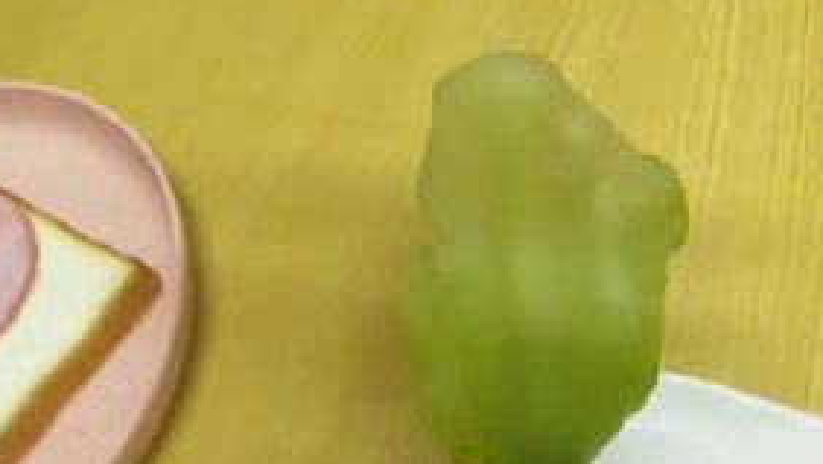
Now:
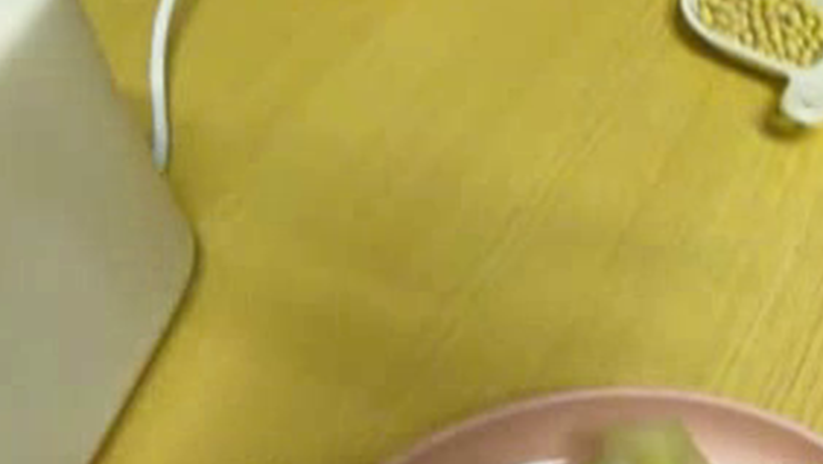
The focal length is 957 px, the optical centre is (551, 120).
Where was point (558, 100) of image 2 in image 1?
out of view
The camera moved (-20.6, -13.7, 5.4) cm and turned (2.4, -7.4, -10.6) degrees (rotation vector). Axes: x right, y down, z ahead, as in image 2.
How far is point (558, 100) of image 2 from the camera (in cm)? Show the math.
Same point in image 1: out of view, so can't triangulate
Estimated depth ~ 44.1 cm
